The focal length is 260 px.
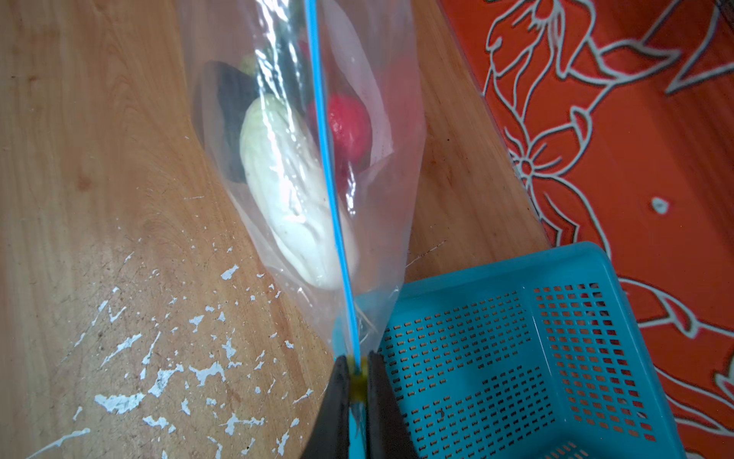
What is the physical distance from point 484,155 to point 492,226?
0.391 ft

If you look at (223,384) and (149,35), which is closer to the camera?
(223,384)

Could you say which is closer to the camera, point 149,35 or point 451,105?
point 149,35

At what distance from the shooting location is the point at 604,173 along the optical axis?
1.225ft

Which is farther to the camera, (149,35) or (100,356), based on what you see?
(149,35)

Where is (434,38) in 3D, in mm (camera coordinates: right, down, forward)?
(146, -326, 490)

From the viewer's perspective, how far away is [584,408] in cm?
33.9

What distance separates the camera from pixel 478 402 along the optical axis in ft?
1.104

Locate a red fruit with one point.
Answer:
(347,127)

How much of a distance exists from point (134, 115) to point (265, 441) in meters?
0.378

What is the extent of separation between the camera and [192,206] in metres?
0.303

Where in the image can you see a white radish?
(286, 190)

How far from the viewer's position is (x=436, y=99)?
17.79 inches

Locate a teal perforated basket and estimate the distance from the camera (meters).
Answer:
(516, 358), 0.363 meters

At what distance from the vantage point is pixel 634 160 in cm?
34.2

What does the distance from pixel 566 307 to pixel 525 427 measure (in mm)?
159

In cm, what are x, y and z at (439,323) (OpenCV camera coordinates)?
(11.0, 12.9, 34.9)

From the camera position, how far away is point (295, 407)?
27.9 cm

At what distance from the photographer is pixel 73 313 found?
9.82 inches

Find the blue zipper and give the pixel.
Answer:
(330,179)

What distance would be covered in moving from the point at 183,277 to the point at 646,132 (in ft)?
1.909
